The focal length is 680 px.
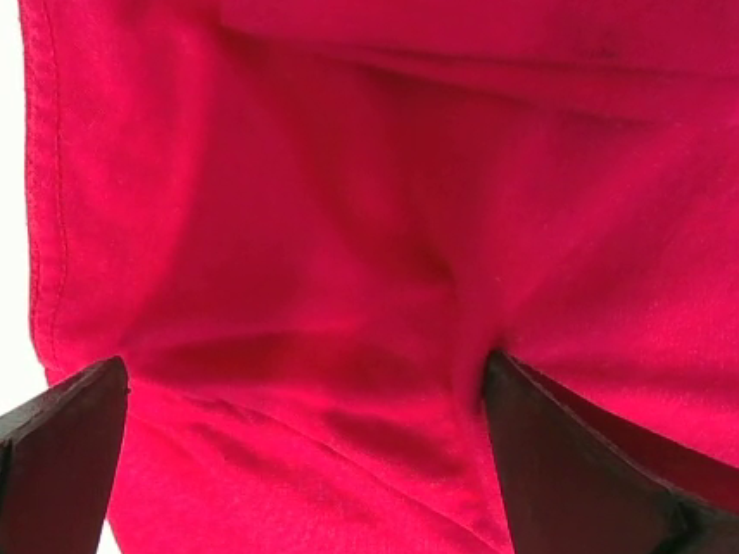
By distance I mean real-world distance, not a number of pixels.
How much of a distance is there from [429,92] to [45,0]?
79 millimetres

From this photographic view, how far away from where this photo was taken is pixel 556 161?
13.3 centimetres

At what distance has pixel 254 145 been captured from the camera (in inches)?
5.51

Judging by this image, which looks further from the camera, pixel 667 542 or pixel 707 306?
pixel 707 306

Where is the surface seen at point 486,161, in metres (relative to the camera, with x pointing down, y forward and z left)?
(-0.022, 0.135, -0.022)

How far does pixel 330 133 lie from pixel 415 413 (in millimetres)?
66

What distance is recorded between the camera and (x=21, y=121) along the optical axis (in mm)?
144

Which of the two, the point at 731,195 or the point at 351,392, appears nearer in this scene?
the point at 731,195

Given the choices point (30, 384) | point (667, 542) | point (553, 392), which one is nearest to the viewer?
point (667, 542)

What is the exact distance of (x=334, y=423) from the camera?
159 millimetres

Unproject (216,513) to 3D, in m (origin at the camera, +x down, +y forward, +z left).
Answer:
(0.065, 0.182, 0.042)

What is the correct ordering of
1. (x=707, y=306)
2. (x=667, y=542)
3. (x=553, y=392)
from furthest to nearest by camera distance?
(x=707, y=306)
(x=553, y=392)
(x=667, y=542)

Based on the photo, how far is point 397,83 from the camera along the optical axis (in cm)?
13.3

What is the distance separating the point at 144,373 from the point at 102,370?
3.0 cm

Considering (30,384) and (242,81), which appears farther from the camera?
(30,384)

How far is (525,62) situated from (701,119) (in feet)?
0.108

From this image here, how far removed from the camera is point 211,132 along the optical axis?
0.139 m

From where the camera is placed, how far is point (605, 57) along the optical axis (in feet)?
0.408

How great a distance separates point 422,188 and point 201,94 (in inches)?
1.93

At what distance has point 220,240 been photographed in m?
0.148

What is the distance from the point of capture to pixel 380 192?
0.141 meters

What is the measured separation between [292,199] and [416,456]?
67 millimetres

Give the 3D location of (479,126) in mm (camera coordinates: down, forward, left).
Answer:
(-29, 133, -21)
